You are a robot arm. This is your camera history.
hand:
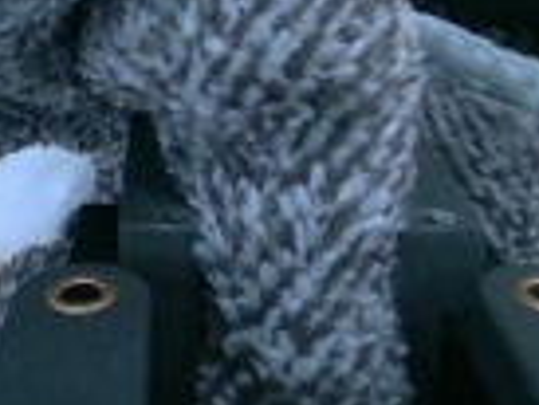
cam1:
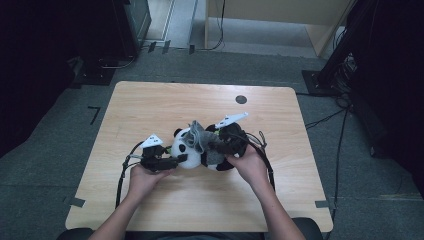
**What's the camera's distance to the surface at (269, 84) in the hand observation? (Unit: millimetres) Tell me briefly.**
Close to 76 millimetres.

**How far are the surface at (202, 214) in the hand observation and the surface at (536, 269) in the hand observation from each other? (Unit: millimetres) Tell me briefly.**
approx 31 millimetres

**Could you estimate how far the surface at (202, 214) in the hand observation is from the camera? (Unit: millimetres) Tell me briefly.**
That's 80 millimetres.

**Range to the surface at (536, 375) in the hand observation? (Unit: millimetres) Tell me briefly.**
The surface at (536, 375) in the hand observation sits about 67 millimetres away.

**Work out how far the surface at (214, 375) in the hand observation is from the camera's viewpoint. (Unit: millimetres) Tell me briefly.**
Estimated at 80 millimetres.

